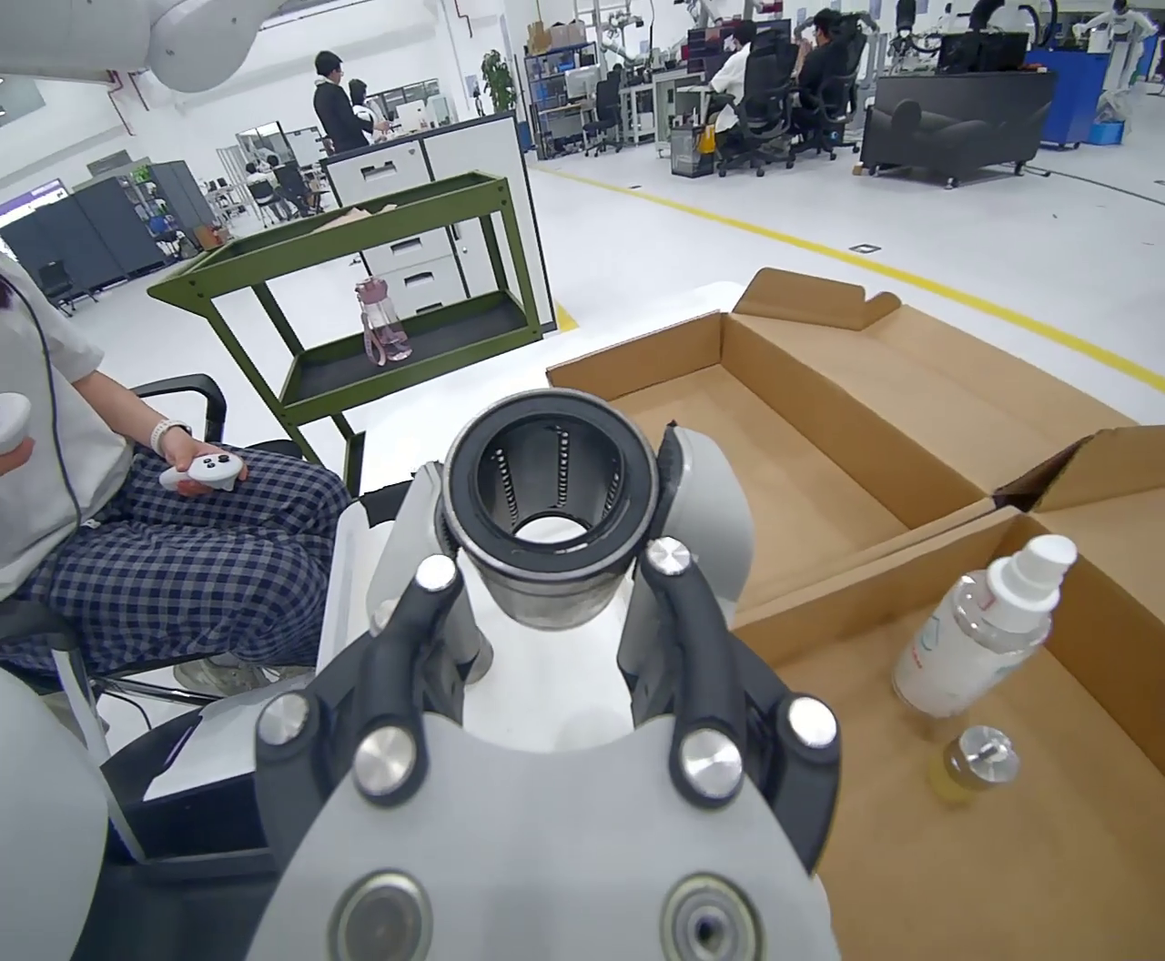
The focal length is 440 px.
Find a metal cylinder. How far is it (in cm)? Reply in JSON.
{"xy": [552, 585], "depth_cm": 9.6}
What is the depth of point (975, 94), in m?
2.25
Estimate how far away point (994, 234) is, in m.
1.98
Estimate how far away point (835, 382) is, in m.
0.35
